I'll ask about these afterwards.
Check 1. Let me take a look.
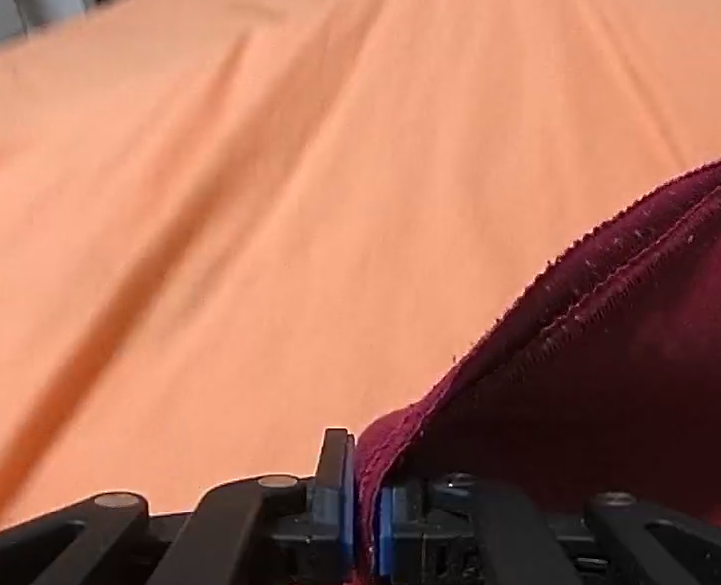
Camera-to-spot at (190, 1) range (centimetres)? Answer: 108.1 cm.
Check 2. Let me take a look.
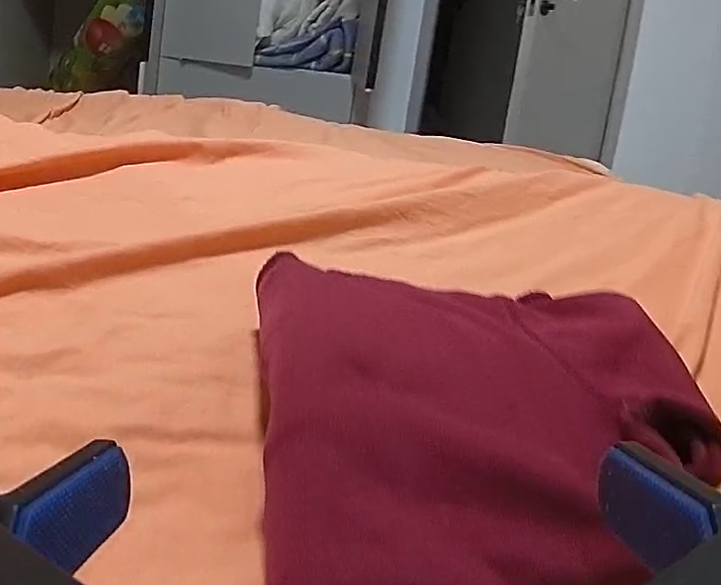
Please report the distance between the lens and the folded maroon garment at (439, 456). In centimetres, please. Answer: 31.1 cm.
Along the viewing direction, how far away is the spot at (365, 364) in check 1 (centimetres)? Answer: 29.9 cm.
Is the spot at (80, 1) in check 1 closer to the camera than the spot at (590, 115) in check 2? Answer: Yes.
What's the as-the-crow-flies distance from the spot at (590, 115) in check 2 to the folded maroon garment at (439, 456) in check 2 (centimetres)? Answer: 278.4 cm.
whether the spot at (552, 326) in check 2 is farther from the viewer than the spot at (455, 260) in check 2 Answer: No.
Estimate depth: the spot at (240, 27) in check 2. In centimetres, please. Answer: 279.7 cm.
